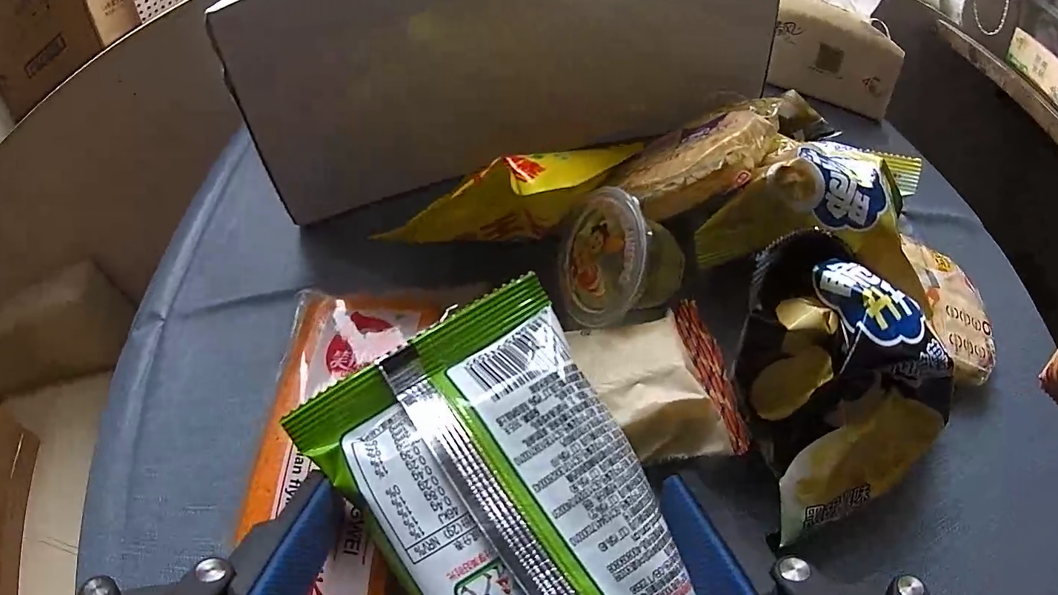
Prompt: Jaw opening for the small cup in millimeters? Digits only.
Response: 42

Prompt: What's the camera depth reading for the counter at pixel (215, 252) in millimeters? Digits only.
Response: 212

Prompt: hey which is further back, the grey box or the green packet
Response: grey box

